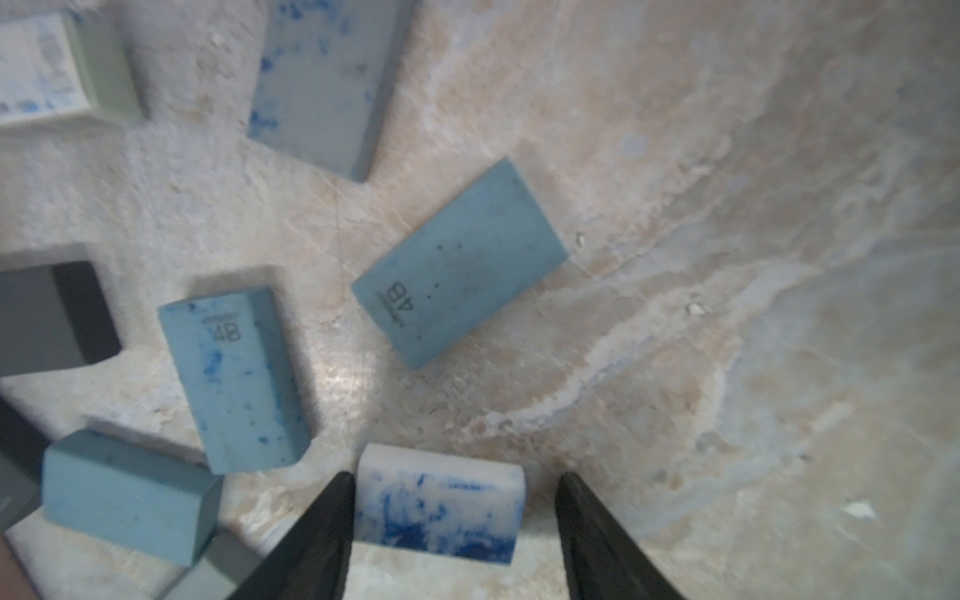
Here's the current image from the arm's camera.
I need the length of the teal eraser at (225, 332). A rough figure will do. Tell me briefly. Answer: 2in or so.
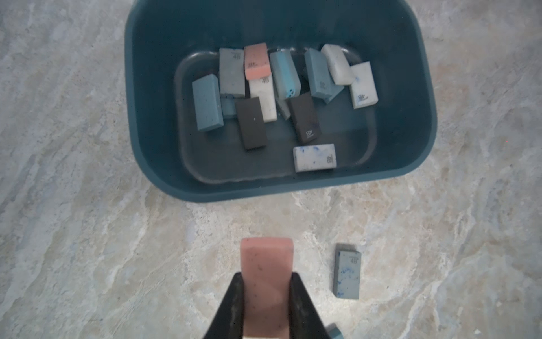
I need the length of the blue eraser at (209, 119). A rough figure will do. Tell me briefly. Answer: 2in or so.
